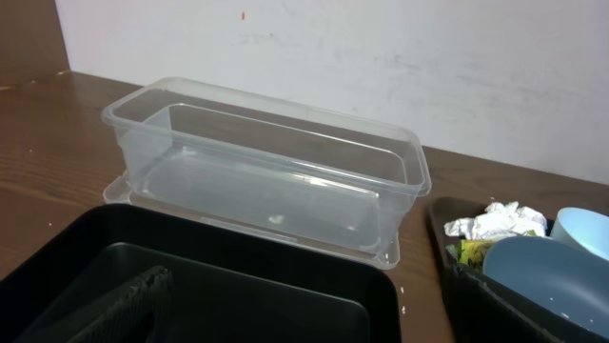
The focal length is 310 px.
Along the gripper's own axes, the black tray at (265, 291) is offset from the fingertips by 37 mm to the left, 146 mm down and 131 mm forward.
